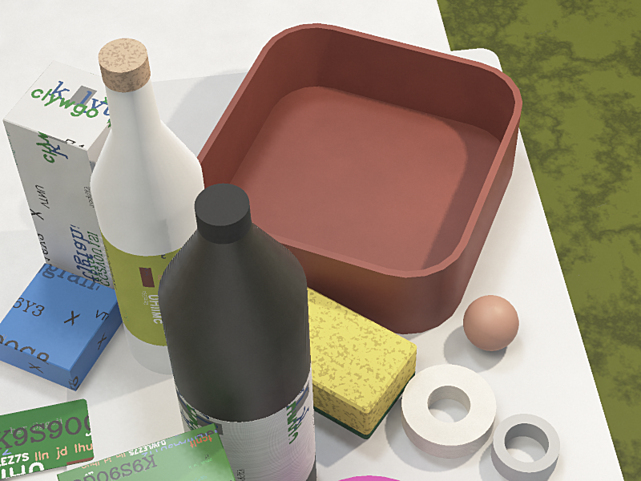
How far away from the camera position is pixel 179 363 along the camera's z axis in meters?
0.784

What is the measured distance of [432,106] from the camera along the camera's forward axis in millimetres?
1166

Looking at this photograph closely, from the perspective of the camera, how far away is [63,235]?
3.305 feet

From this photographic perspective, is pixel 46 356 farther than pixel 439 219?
No

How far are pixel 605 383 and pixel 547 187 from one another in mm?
341

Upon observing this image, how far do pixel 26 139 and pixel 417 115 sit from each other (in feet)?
1.263

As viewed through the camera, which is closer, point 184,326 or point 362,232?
point 184,326

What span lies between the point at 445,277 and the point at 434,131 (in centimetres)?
21.3

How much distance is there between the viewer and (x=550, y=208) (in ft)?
6.292

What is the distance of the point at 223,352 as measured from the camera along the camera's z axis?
748 mm

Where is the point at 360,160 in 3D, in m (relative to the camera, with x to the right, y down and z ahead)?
(0.035, -0.069, 1.142)

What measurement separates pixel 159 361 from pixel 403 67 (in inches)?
13.46

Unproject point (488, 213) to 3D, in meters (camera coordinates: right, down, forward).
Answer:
(0.135, -0.022, 1.057)

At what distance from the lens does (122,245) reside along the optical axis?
89.4 cm

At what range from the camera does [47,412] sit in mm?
994

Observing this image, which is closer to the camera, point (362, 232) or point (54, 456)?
point (54, 456)

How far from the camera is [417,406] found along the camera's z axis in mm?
970

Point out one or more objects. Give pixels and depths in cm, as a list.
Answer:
- box (59, 326): 100.8 cm
- ball (490, 322): 99.0 cm
